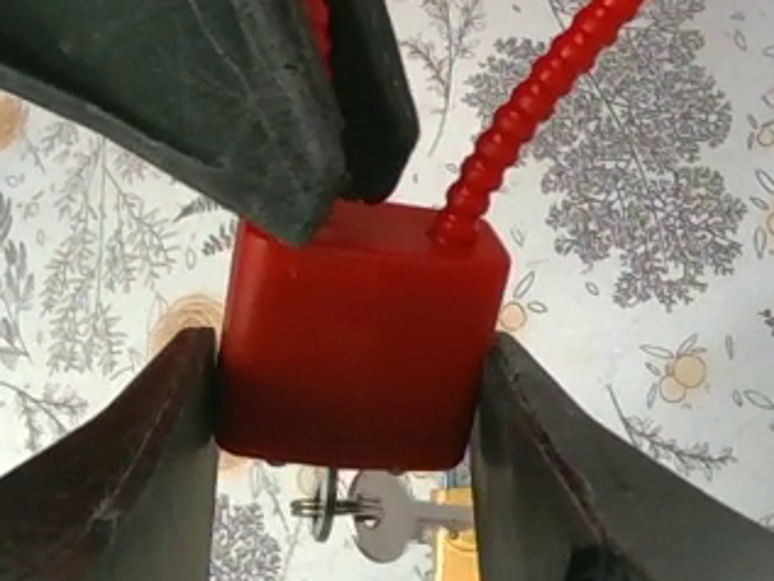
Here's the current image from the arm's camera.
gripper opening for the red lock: 33 mm.
